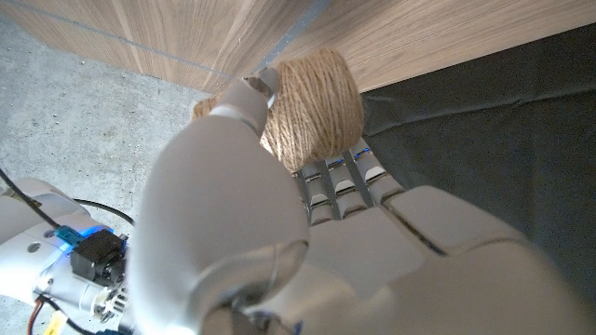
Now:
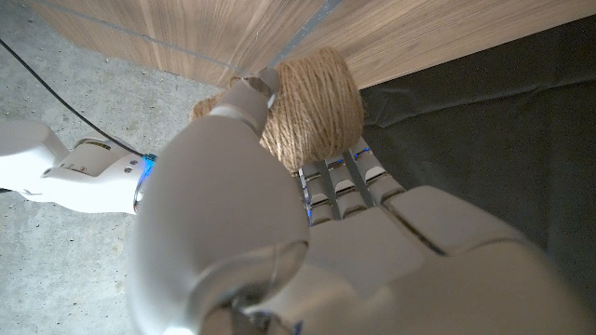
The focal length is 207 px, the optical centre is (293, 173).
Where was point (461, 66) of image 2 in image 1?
[445, 76]
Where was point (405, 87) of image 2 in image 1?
[391, 96]
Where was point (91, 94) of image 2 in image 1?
[65, 98]
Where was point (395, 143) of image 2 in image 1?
[381, 152]
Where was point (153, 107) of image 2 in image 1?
[133, 112]
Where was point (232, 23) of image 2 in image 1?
[213, 28]
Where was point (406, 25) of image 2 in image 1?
[390, 35]
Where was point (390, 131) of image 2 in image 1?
[377, 140]
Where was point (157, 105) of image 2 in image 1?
[138, 110]
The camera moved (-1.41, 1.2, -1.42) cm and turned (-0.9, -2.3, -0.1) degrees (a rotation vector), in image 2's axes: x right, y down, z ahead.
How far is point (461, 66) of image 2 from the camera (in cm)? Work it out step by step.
Match in image 1: (445, 76)
Lens distortion: small, but non-square pixels can throw off triangulation
Estimated depth ≈ 37.4 cm
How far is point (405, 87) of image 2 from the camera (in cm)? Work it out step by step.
Match in image 1: (391, 96)
Lens distortion: small, but non-square pixels can throw off triangulation
Estimated depth ≈ 47.2 cm
